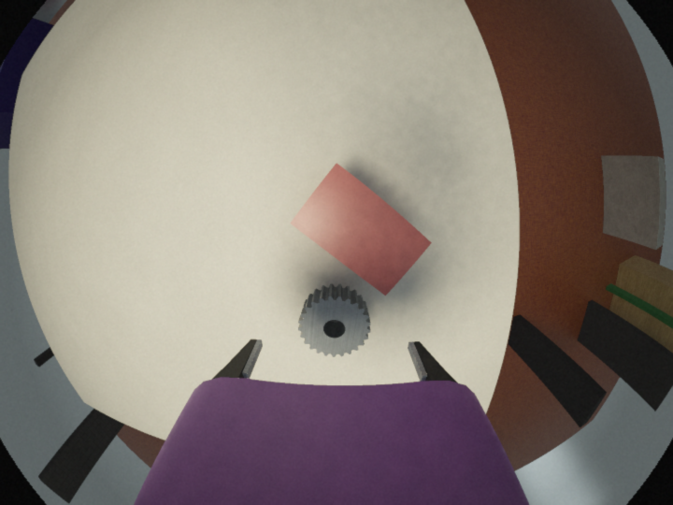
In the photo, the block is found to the right of the gripper.
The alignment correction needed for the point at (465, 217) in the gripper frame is 93mm right and 55mm up.
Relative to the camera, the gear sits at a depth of 164mm.
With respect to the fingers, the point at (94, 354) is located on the left.
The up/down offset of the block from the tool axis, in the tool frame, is 53mm up.
